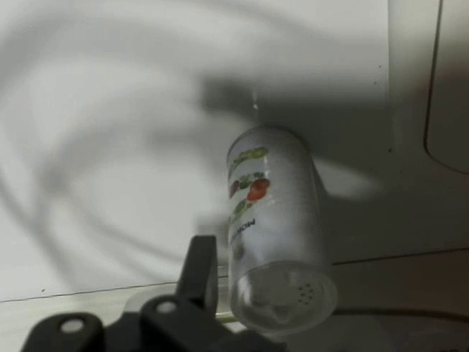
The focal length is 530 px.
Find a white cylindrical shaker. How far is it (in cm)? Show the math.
Location: (274, 213)
Endpoints: (227, 238), (322, 223)
Apparent size = √((322 - 227)² + (238 - 223)²) = 96 px
Actual size ≈ 3.8 cm
Depth = focal length · actual size / apparent size = 530 · 3.8 / 96 = 21.0 cm
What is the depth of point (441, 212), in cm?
28.5
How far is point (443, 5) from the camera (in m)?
0.210
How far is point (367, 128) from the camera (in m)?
0.250
